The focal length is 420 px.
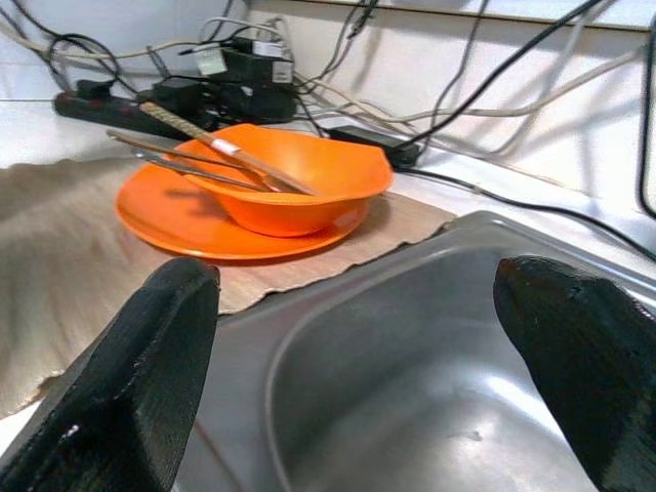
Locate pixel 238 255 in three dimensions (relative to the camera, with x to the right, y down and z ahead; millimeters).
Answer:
(-65, 8, 297)

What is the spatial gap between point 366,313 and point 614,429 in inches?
10.45

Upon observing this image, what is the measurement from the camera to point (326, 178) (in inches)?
16.22

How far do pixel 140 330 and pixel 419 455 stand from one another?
37.9 cm

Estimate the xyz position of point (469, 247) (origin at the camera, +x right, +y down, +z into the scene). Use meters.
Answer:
(0.137, 0.003, 0.394)

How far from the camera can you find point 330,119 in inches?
27.59

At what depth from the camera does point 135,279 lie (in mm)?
274

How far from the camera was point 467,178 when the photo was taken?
1.765 ft

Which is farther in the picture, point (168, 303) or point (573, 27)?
point (573, 27)

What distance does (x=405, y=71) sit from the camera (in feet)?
1.913

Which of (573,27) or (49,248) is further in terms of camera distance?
(573,27)

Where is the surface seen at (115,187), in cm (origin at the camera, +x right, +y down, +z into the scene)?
(-21.0, -5.7, 40.1)

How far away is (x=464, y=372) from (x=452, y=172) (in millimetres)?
262

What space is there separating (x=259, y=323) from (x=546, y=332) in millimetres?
197

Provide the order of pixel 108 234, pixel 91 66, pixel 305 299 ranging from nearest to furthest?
pixel 305 299
pixel 108 234
pixel 91 66

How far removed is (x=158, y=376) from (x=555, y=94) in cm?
46.2

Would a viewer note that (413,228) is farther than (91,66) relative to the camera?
No

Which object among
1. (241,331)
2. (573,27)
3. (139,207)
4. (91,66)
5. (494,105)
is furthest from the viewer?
(91,66)

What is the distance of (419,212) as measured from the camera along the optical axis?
1.378 ft

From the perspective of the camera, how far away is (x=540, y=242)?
1.360 ft

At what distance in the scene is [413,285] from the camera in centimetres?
36.3

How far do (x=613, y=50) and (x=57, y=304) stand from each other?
0.524 meters

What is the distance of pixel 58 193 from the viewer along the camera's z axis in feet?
1.230
